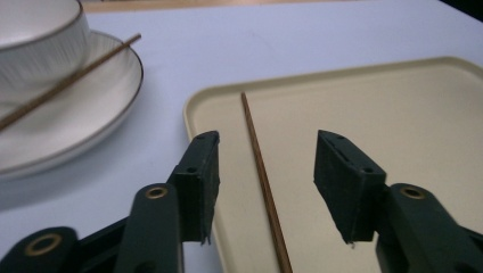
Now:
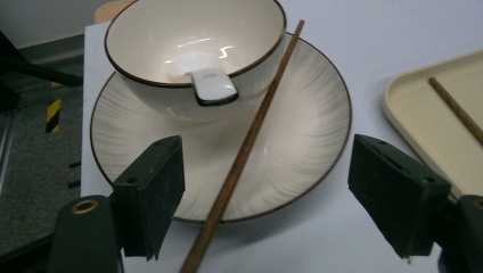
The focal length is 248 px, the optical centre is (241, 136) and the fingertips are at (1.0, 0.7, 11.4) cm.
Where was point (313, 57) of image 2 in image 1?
[135, 66]
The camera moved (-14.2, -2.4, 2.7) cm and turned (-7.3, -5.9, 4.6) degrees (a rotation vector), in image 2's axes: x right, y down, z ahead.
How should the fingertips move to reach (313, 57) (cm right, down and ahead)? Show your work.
In image 1: (135, 66)
Lens distortion: small
Corrected for the turn = (135, 66) rotated by (7.3, 5.9, -4.6) degrees = (154, 42)
Shift in x = 154 - 313 = -159 px
Pixels from centre = 154 - 241 = -87 px
Depth = (focal length · move right - pixels from centre · move ahead) / shift = (248 · (-14.2) - (-87) · 2.7) / (-159) = (-3521.6 - (-234.9)) / (-159) = -3286.7 / (-159) = 20.7 cm
Right of the camera = (x - centre x) · depth / focal length = (313 - 241) · 20.7 / 248 = 6.0 cm
Down from the camera = (y - centre y) · depth / focal length = (57 - 136) · 20.7 / 248 = -6.6 cm
From the fingertips = (right, down, depth) - fingertips = (6.0, -6.6, 20.7) - (1.0, 0.7, 11.4) = (5.0, -7.3, 9.3) cm
Between the fingers? no
